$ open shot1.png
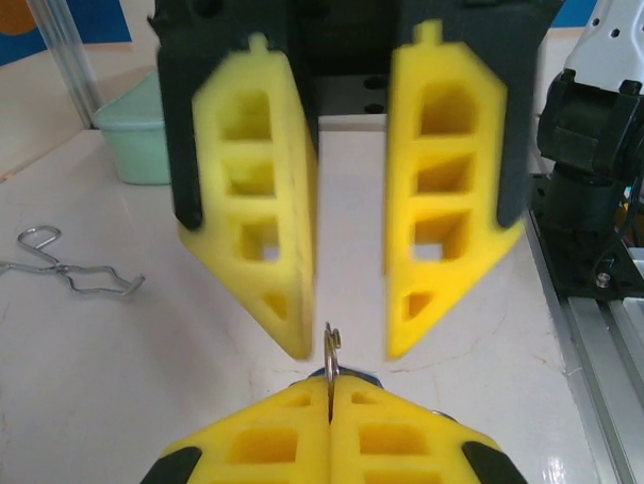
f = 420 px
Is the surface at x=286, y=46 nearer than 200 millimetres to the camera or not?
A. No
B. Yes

B.

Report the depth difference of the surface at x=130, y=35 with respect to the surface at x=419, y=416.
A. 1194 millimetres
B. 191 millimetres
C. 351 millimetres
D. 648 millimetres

D.

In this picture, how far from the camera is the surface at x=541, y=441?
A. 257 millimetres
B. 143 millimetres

A.

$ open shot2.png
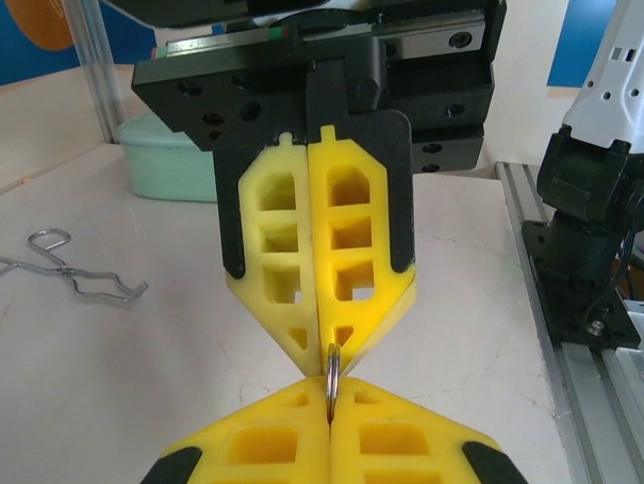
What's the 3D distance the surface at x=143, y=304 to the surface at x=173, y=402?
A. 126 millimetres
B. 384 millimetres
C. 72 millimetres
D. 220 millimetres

A.

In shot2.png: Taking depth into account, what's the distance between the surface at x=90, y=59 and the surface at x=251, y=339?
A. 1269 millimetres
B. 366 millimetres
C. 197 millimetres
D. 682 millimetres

D.

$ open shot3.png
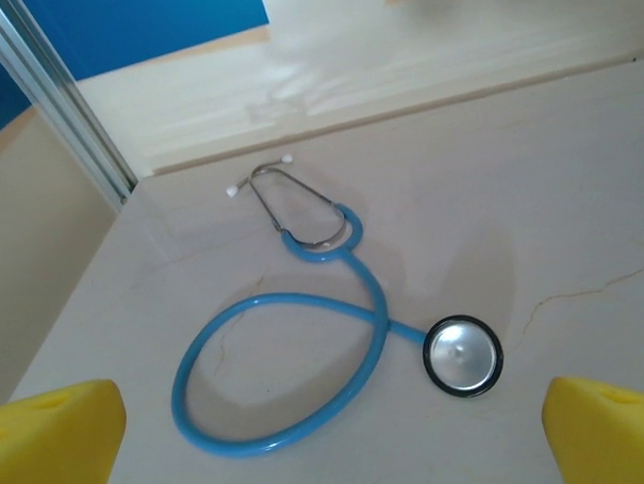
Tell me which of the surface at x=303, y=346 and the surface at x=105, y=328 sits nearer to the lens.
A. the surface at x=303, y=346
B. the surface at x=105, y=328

A.

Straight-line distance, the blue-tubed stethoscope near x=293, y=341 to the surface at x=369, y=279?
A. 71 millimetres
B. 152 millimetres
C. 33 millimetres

A.

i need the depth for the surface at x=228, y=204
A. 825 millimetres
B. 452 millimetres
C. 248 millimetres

B.

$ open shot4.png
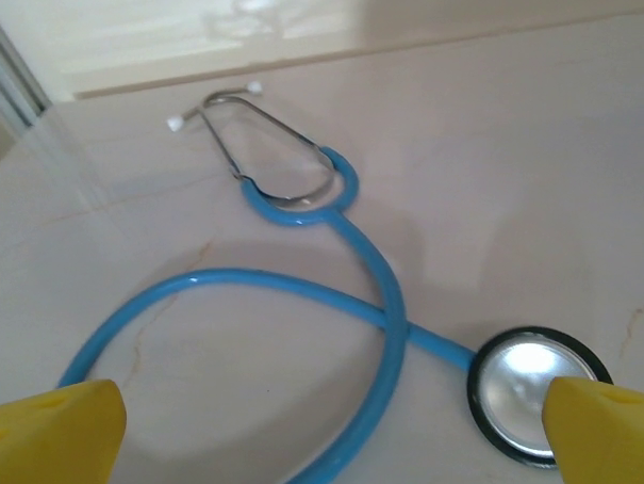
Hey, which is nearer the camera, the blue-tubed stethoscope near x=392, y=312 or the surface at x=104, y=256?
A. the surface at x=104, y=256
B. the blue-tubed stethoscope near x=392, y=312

B.

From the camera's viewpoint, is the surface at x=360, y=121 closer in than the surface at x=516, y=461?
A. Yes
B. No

B.

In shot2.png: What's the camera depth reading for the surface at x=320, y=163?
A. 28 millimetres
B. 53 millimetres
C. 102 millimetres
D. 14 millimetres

C.

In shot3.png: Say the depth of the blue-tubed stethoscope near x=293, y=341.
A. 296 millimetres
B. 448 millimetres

A.

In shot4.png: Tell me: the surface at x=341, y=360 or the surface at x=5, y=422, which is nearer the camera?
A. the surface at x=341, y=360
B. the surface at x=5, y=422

B.

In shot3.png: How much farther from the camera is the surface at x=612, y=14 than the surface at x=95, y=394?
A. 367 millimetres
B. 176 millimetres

A.

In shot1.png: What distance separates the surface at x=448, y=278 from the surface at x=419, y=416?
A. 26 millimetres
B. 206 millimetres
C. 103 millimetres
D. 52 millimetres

A.

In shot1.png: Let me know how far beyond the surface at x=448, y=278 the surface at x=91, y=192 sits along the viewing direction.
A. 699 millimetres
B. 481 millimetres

B.

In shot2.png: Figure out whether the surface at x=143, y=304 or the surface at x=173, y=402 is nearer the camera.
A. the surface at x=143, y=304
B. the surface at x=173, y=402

B.

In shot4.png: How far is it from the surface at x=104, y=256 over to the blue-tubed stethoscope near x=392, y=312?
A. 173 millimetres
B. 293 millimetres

A.

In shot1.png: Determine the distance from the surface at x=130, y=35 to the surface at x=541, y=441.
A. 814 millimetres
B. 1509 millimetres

A.

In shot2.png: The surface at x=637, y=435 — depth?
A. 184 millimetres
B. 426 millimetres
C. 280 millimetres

C.

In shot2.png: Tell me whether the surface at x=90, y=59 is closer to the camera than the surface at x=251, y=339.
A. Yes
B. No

B.

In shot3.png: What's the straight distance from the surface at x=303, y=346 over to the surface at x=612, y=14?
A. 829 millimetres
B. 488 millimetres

B.

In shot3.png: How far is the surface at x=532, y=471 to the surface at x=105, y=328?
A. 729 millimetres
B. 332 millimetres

B.

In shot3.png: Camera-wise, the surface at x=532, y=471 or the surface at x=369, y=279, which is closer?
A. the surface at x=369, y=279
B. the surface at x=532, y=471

B.

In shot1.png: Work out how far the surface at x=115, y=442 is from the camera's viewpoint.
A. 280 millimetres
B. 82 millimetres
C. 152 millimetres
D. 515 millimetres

A.

